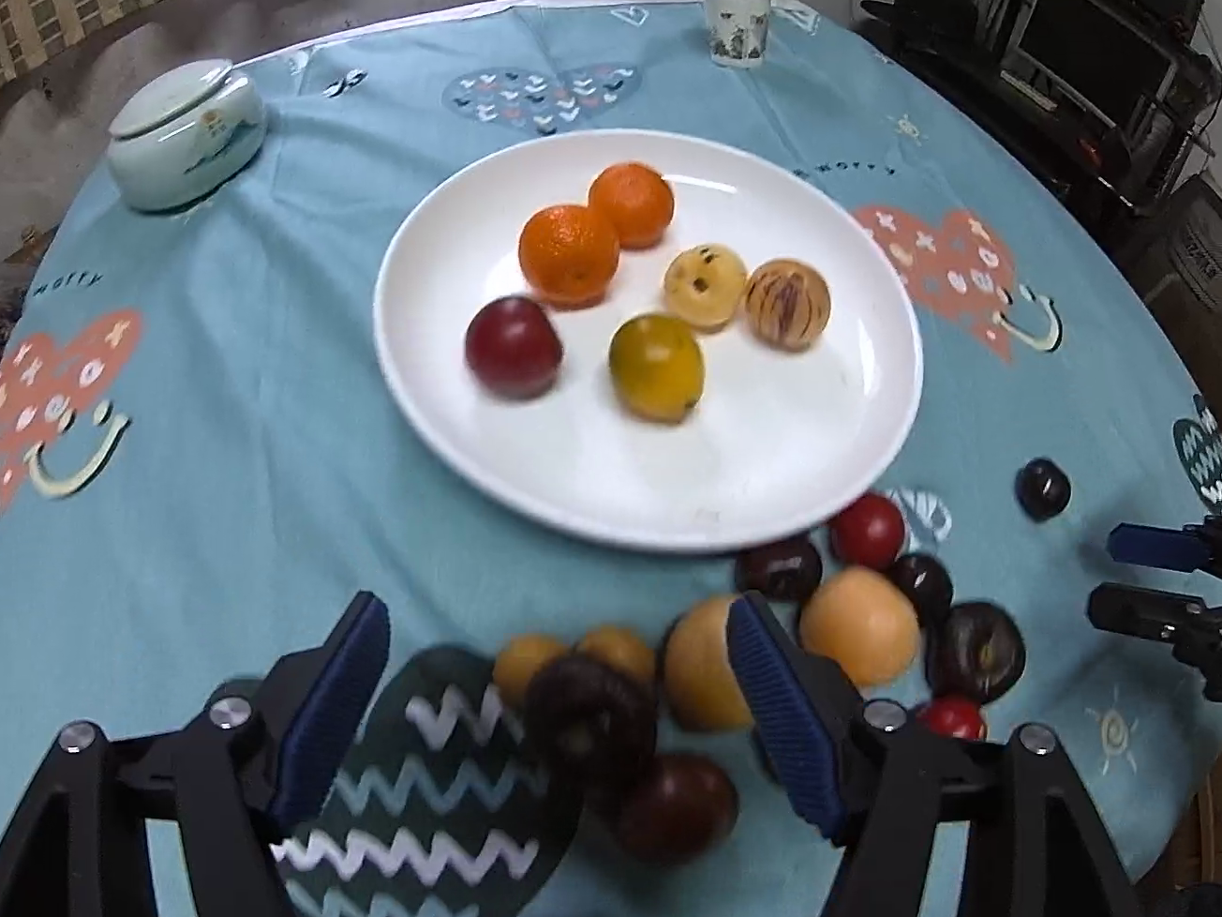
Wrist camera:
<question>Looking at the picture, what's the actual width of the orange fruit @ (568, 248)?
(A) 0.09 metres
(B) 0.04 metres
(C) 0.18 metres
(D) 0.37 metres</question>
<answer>(B) 0.04 metres</answer>
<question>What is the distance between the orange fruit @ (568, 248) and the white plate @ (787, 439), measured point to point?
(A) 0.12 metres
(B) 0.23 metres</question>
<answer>(A) 0.12 metres</answer>
